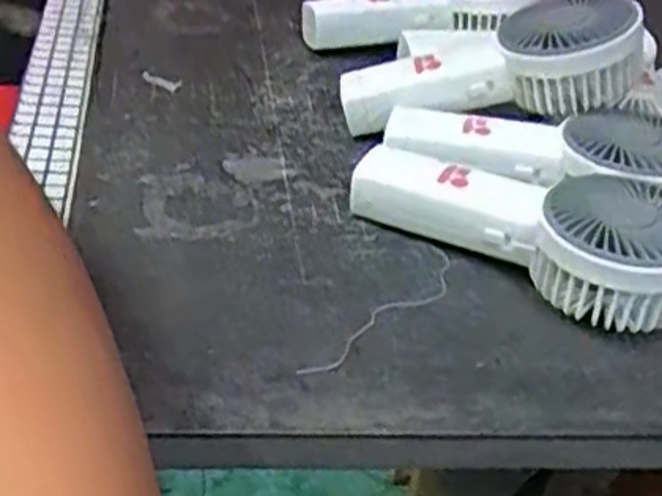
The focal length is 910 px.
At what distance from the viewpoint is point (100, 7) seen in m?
0.516

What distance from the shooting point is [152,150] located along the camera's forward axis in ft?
1.319

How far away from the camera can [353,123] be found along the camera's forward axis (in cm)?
43.6

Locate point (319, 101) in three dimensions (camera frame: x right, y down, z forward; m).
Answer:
(-0.006, -0.077, 0.476)

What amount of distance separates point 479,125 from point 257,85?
0.124m

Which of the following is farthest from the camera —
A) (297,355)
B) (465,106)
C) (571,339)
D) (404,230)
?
(465,106)

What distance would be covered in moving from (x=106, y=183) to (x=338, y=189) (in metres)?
0.101

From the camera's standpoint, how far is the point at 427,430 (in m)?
0.298

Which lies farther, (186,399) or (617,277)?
(617,277)

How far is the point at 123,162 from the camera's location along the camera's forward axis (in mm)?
391

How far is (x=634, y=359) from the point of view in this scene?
13.34 inches

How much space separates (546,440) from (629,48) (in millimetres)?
197

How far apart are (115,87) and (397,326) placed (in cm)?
20.5

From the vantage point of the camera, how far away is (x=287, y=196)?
393 mm

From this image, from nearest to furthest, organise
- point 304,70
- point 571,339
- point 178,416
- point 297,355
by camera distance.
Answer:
point 178,416 < point 297,355 < point 571,339 < point 304,70

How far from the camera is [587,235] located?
33.8 centimetres

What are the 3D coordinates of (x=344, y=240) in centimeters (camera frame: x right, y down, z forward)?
(0.5, -0.3, 37.5)

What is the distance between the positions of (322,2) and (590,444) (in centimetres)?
29.7

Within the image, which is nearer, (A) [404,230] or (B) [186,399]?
(B) [186,399]

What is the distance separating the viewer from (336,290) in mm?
349

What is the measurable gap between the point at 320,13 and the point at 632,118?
0.176m

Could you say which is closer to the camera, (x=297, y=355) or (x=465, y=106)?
(x=297, y=355)

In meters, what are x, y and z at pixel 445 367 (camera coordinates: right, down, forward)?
(0.040, 0.042, 0.319)
